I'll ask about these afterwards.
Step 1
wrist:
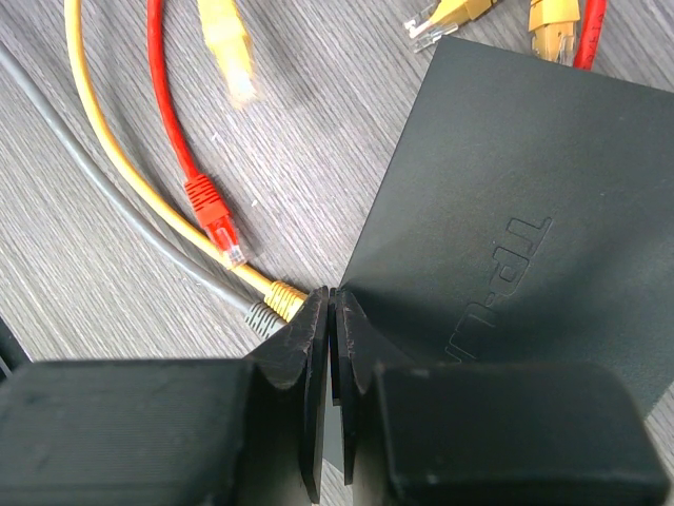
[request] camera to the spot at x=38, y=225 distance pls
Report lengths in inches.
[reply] 8.6
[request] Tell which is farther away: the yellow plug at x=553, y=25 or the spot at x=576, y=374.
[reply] yellow plug at x=553, y=25
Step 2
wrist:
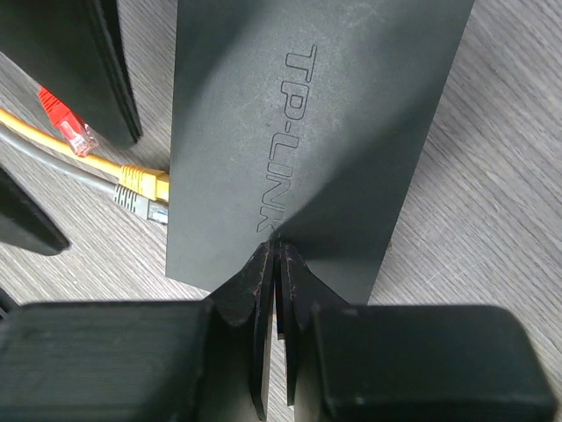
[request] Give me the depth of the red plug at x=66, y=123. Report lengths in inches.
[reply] 6.8
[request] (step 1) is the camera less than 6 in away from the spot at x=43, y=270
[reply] No
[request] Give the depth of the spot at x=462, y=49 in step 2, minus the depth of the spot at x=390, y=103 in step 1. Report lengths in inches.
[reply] -0.9
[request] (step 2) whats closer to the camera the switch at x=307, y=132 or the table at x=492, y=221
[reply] switch
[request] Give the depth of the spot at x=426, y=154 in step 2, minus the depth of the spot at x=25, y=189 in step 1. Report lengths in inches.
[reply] -2.5
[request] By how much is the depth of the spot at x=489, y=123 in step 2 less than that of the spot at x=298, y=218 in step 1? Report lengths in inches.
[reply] 1.4
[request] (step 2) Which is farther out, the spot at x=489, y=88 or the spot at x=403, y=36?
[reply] spot at x=489, y=88
